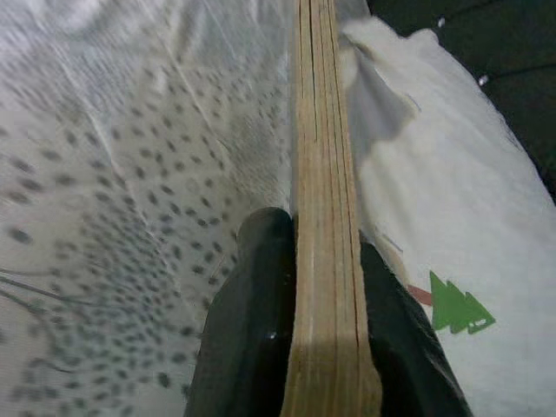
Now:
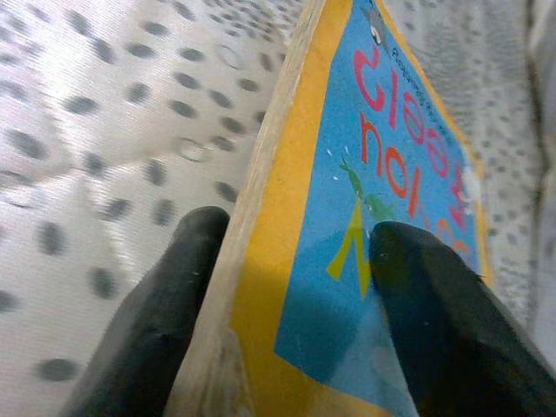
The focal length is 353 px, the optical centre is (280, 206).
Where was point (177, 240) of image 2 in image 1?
on the gripper
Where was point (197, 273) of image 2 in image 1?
on the gripper
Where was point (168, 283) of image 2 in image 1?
on the gripper
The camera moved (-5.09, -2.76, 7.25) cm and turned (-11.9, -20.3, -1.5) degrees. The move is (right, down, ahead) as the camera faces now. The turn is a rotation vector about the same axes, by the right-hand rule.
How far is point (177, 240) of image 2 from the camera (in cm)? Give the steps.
In image 1: it moves with the camera, so can't triangulate
Depth by eye ≈ 8.5 cm
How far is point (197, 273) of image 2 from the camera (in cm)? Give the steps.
In image 1: it moves with the camera, so can't triangulate
Depth by eye ≈ 7.3 cm
